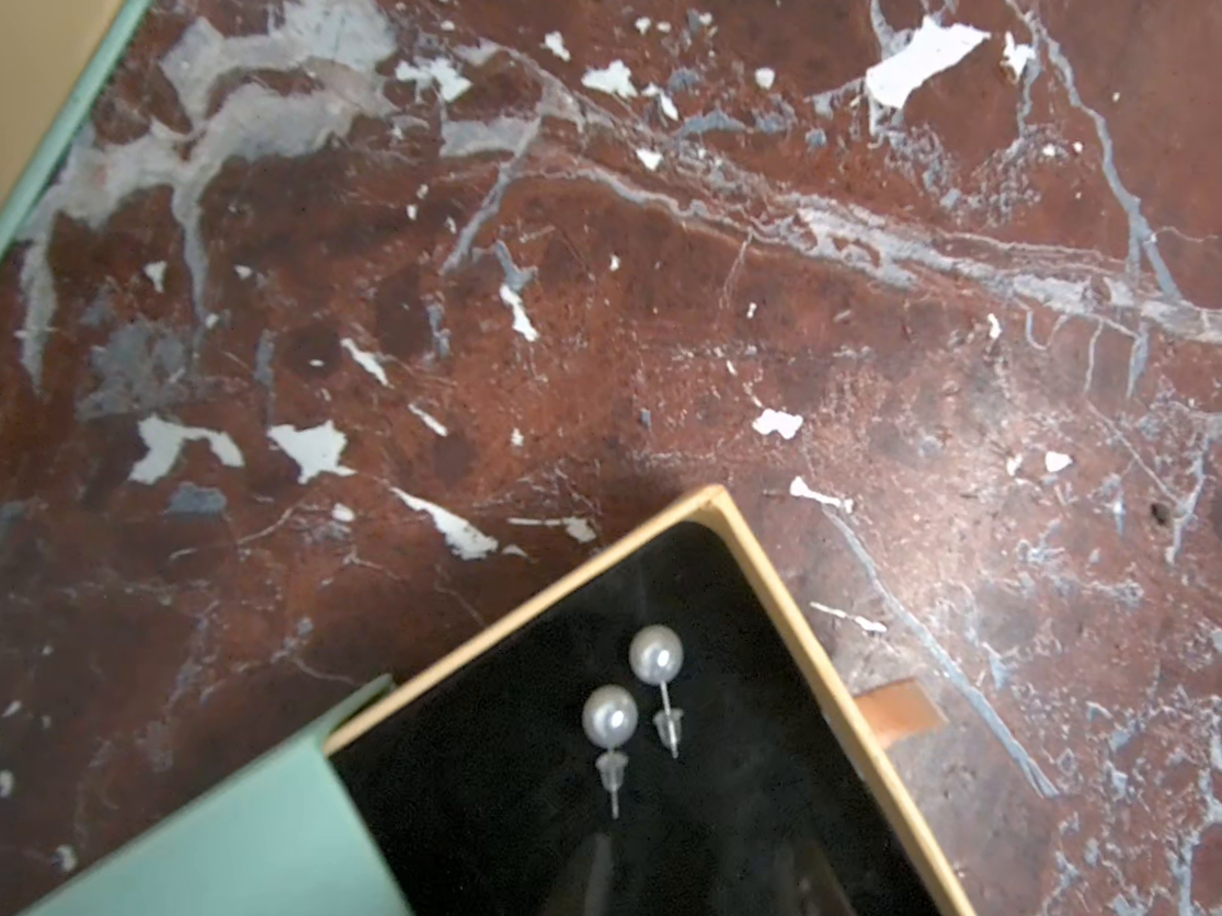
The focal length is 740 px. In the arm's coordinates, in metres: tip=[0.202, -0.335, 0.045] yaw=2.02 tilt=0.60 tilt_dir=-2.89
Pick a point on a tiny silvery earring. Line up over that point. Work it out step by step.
Tiny silvery earring: at (607, 711)
Spot straight below the gripper: (683, 835)
Offset right in the image: about -0.011 m
Offset up in the image: about 0.018 m
Image right, in the arm's axes = (cos(yaw), sin(yaw)) = (cos(2.02), sin(2.02)) = (-0.434, 0.901)
Image up, in the arm's axes = (-sin(yaw), cos(yaw)) = (-0.901, -0.434)
Move = offset right * image right + offset up * image up = -0.011 * (-0.434, 0.901) + 0.018 * (-0.901, -0.434) = (-0.011, -0.018) m
New position = tip + move = (0.202, -0.335) + (-0.011, -0.018) = (0.191, -0.353) m
Length of the move = sqrt((-0.011)^2 + (-0.018)^2) = 0.021 m
Lined up to begin with (within 0.02 m)? 0.021 >= 0.02, so no
